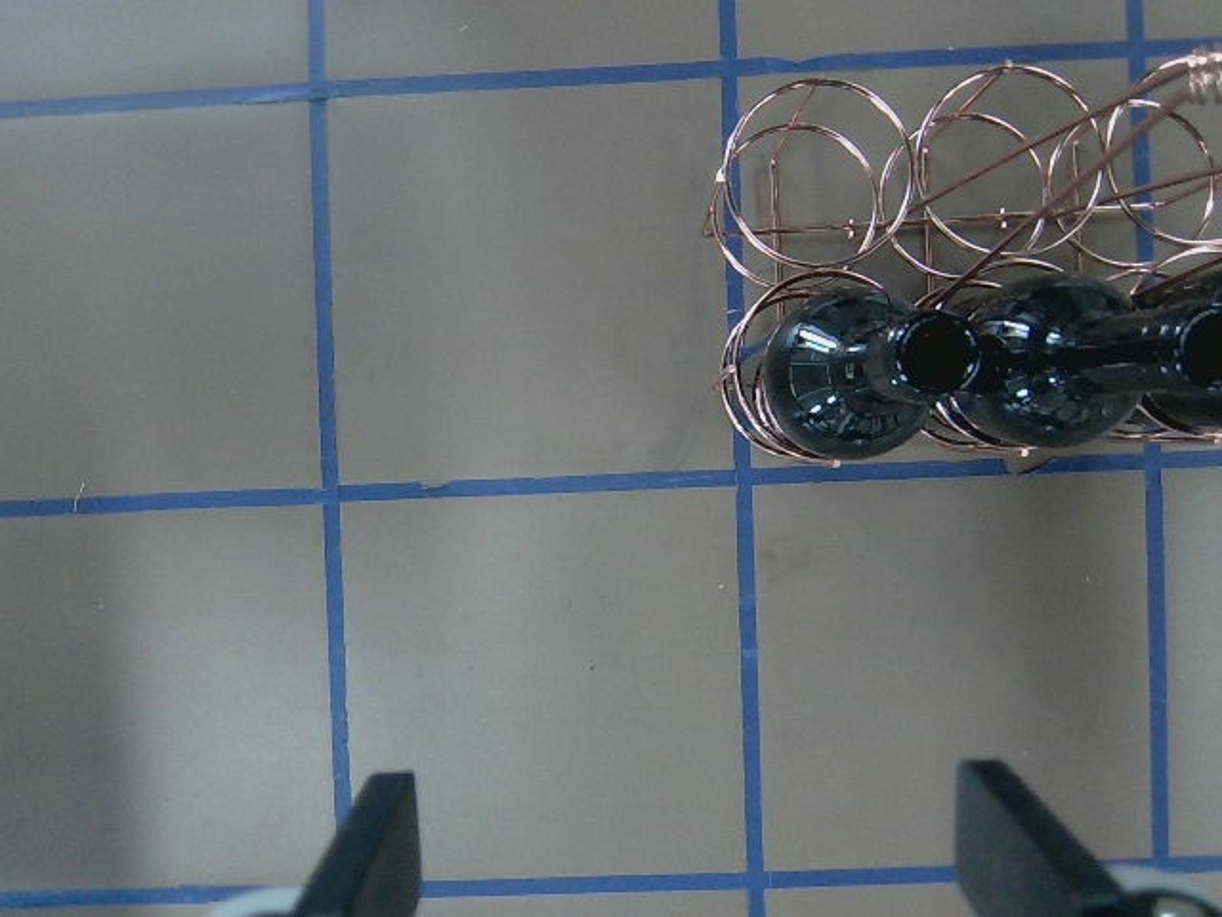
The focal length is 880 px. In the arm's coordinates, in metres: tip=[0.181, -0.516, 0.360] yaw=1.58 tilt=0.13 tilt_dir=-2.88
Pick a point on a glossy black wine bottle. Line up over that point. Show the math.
Glossy black wine bottle: at (833, 371)
Spot straight below the gripper: (659, 579)
Gap right in the picture ≈ 0.066 m
Gap up in the picture ≈ 0.096 m
Picture right, in the arm's axes = (cos(yaw), sin(yaw)) = (cos(1.58), sin(1.58)) = (-0.009, 1.000)
Picture up, in the arm's axes = (-sin(yaw), cos(yaw)) = (-1.000, -0.009)
Move = gap right * picture right + gap up * picture up = 0.066 * (-0.009, 1.000) + 0.096 * (-1.000, -0.009) = (-0.097, 0.065) m
New position = tip + move = (0.181, -0.516) + (-0.097, 0.065) = (0.084, -0.451) m
Length of the move = sqrt((-0.097)^2 + 0.065^2) = 0.117 m
Lined up already (within 0.02 m)? 0.117 >= 0.02, so no
